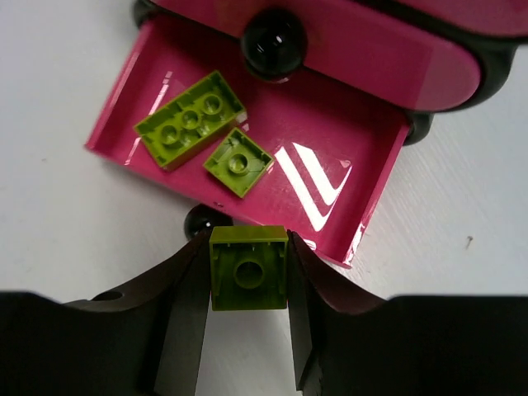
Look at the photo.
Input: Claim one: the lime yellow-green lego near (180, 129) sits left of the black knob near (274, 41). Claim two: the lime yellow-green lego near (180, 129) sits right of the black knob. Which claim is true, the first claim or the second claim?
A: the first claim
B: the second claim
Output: A
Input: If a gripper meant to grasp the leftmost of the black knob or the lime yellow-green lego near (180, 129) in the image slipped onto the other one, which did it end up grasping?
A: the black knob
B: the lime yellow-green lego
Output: A
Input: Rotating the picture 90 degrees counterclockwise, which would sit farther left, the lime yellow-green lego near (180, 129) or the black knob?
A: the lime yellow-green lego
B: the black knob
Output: B
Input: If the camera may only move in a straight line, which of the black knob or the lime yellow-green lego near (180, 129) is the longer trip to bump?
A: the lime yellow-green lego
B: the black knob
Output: A
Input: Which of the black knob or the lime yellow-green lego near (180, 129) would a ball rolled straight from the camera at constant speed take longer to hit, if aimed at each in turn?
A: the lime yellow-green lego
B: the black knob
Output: A
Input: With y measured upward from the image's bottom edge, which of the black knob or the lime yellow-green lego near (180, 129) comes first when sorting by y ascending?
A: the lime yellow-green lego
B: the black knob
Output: A
